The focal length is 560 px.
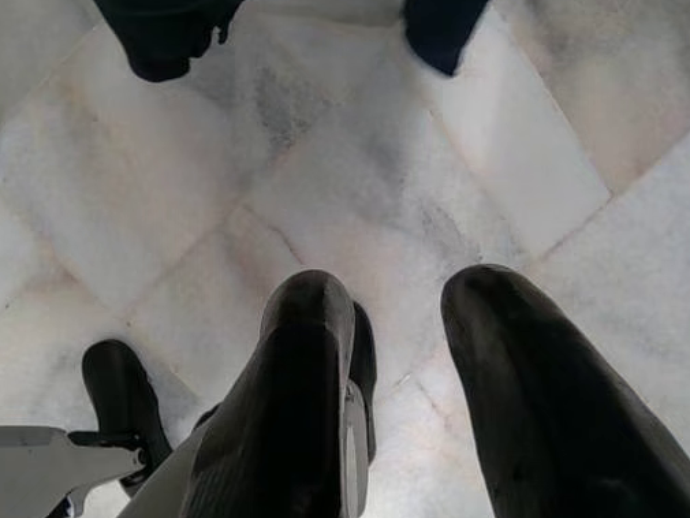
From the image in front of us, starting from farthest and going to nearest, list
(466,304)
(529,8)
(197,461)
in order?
(529,8)
(466,304)
(197,461)

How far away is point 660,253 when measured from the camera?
24.63 inches

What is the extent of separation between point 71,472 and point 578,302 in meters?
0.534

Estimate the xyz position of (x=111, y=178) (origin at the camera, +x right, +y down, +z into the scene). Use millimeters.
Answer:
(-273, -95, 626)

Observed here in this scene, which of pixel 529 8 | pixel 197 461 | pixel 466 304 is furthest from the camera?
pixel 529 8

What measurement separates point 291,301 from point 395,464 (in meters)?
0.583

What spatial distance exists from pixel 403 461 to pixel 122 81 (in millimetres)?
544

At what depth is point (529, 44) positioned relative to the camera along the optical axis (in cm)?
61.8

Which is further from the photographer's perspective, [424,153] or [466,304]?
[424,153]

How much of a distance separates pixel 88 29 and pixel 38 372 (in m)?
0.407

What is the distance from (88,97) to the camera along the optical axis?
0.623 metres

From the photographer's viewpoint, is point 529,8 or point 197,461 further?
point 529,8

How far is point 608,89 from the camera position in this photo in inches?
24.39

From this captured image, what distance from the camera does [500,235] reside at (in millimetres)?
623

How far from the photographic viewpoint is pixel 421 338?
0.625 metres

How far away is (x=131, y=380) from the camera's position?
606 mm

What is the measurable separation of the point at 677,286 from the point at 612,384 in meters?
0.651

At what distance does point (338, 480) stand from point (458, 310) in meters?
0.042

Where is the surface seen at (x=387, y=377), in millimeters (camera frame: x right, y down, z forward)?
(48, 134, 626)

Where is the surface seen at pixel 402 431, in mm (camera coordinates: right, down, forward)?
(65, 195, 625)

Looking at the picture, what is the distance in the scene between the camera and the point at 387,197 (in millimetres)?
623

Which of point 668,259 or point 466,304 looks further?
point 668,259

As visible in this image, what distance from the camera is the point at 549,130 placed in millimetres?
620
